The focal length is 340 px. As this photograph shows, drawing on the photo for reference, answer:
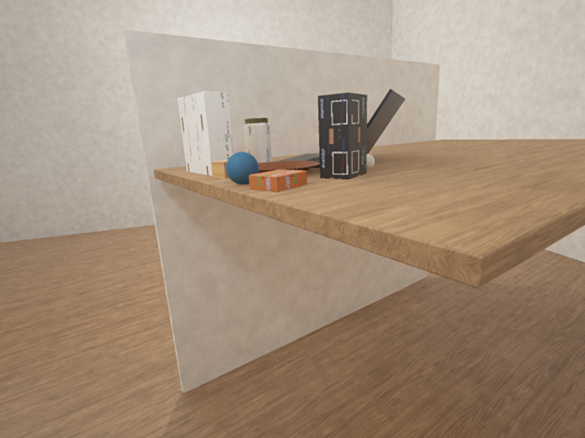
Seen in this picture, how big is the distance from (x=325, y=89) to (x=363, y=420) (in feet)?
4.38

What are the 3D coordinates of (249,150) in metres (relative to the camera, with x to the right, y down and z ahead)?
(-0.127, -0.204, 0.994)

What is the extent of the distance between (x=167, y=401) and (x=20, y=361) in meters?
0.86

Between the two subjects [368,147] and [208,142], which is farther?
[368,147]

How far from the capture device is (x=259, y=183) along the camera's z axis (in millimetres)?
608

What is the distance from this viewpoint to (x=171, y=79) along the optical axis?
112.1 centimetres

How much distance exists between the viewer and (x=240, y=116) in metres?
1.29

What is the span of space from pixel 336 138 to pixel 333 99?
75mm

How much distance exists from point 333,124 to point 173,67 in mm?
724

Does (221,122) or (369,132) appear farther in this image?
(369,132)

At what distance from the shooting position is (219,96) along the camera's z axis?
82.4cm

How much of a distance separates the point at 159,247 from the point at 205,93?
24.61 inches

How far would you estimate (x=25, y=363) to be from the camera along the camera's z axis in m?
1.60

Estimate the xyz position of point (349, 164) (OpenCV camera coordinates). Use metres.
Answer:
(0.114, -0.110, 0.676)

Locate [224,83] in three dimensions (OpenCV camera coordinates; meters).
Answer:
(-0.250, -0.495, 1.227)

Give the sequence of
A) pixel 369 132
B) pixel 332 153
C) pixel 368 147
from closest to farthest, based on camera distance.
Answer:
pixel 332 153 < pixel 369 132 < pixel 368 147

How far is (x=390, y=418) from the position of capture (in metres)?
1.20

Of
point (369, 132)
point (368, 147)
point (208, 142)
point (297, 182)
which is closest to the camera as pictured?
point (297, 182)

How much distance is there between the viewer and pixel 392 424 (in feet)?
3.85

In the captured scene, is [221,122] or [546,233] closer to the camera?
[546,233]

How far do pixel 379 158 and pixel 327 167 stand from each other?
45.1 cm

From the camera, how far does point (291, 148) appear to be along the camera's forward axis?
4.756 ft

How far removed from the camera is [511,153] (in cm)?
102.2
